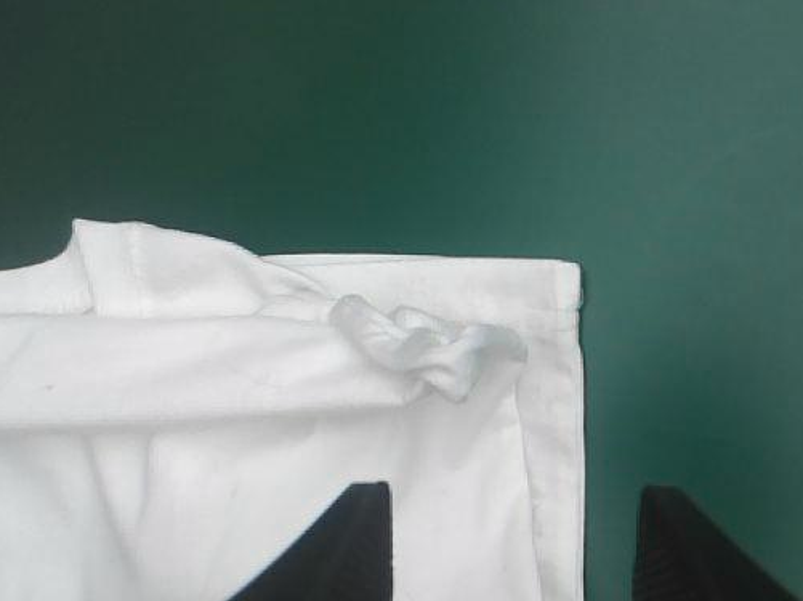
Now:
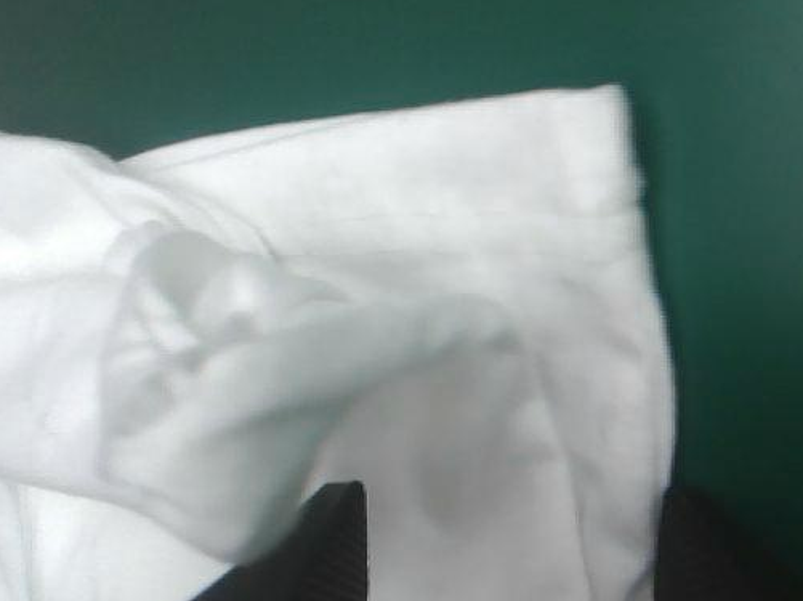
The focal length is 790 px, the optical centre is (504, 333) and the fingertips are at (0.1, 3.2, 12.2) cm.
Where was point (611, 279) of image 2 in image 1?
[566, 338]
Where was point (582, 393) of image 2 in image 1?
[537, 391]
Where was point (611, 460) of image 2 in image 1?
[552, 420]
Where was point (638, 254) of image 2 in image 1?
[576, 329]
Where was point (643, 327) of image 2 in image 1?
[574, 360]
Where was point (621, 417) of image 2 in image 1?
[559, 400]
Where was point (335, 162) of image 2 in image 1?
[424, 276]
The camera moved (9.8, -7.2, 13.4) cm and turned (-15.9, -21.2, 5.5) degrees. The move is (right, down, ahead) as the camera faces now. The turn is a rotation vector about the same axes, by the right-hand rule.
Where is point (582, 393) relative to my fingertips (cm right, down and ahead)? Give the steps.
In image 1: (537, 391)
Lens distortion: small
Corrected for the turn = (537, 391) rotated by (15.9, 21.2, -5.5) degrees = (849, 143)
Disparity in x = 849 - 582 = 267 px
Pixels from centre = 849 - 504 = 345 px
Depth = (focal length * move right - pixels from centre * move ahead) / disparity = (790 * 9.8 - 345 * 13.4) / 267 = (7742 - 4623) / 267 = 3119 / 267 = 11.7 cm
Right of the camera = (x - centre x) * depth / focal length = (582 - 504) * 11.7 / 790 = 1.2 cm
Down from the camera = (y - centre y) * depth / focal length = (393 - 333) * 11.7 / 790 = 0.9 cm
From the fingertips = (right, down, depth) - fingertips = (1.2, 0.9, 11.7) - (0.1, 3.2, 12.2) = (1.1, -2.3, -0.5) cm
If I closed now, would that point be between the fingertips? no
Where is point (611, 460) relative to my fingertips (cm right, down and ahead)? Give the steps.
In image 1: (552, 420)
Lens distortion: small
Corrected for the turn = (552, 420) rotated by (15.9, 21.2, -5.5) degrees = (869, 173)
Disparity in y = 173 - 460 = -287 px
Pixels from centre = 173 - 333 = -160 px
Depth = (focal length * move down - pixels from centre * move ahead) / disparity = (790 * (-7.2) - (-160) * 13.4) / (-287) = (-5688 - (-2144)) / (-287) = -3544 / (-287) = 12.3 cm
Right of the camera = (x - centre x) * depth / focal length = (611 - 504) * 12.3 / 790 = 1.7 cm
Down from the camera = (y - centre y) * depth / focal length = (460 - 333) * 12.3 / 790 = 2.0 cm
From the fingertips = (right, down, depth) - fingertips = (1.7, 2.0, 12.3) - (0.1, 3.2, 12.2) = (1.6, -1.2, 0.1) cm
If I closed now, would that point be between the fingertips? maybe
